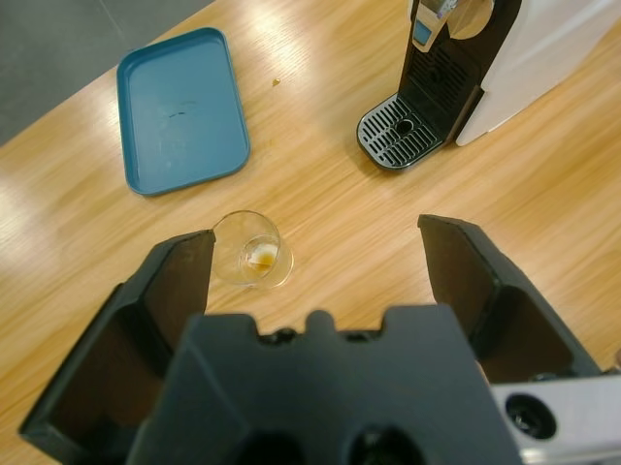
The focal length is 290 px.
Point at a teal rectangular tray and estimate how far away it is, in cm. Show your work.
Pixel: (179, 109)
Endpoints: (119, 125), (238, 96)
Size in pixels = sqrt((238 - 119)^2 + (125 - 96)^2) = 122 px
True size ≈ 17.1 cm
Depth = focal length * true size / size in pixels = 290 * 17.1 / 122 = 40.6 cm
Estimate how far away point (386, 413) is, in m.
0.042
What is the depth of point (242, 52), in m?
0.412
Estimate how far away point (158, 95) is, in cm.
41.1
